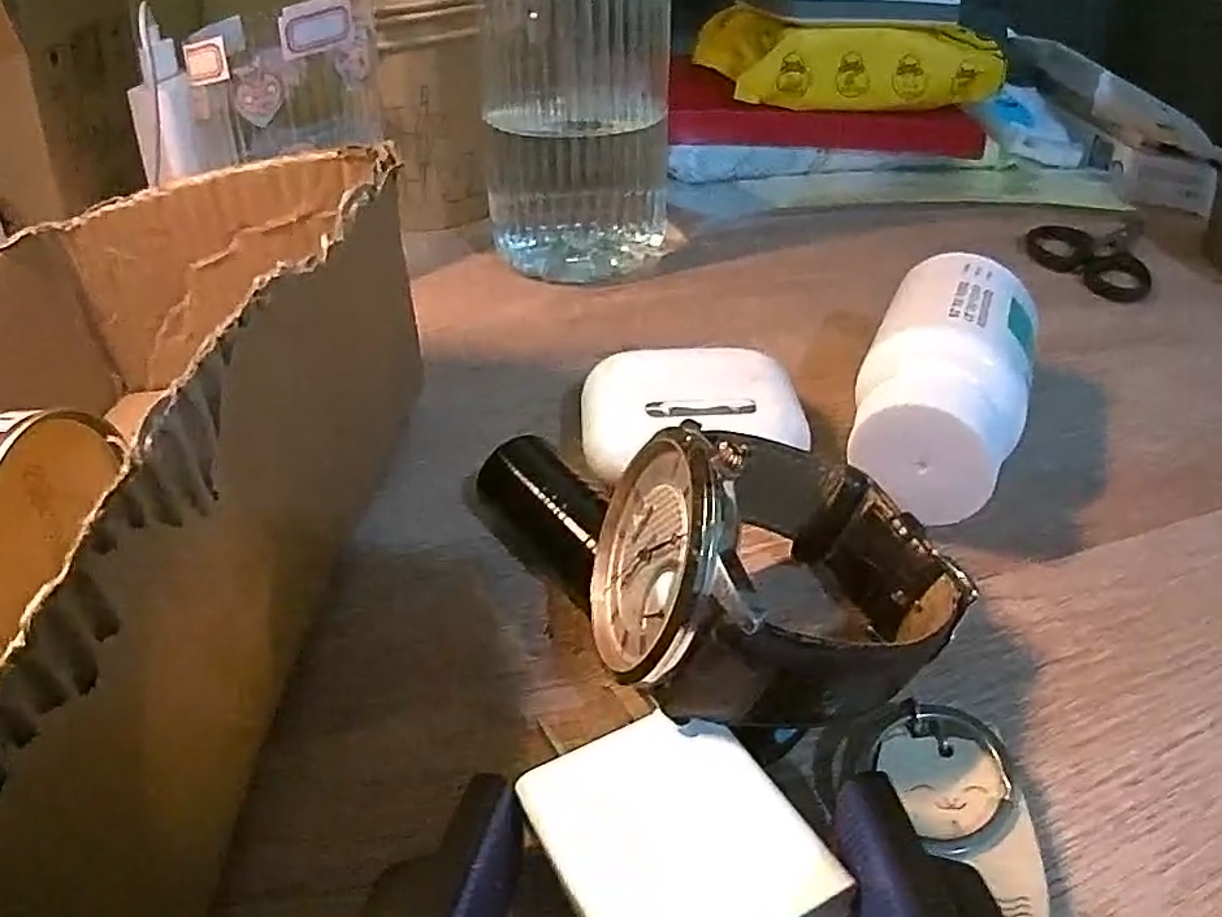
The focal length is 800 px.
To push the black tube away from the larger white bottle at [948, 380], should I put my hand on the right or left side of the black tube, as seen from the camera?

right

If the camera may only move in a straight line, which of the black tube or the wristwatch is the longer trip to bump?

the black tube

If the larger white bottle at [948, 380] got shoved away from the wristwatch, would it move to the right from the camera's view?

yes

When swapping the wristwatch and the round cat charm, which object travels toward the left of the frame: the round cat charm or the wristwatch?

the round cat charm

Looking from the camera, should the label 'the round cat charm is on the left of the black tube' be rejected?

yes

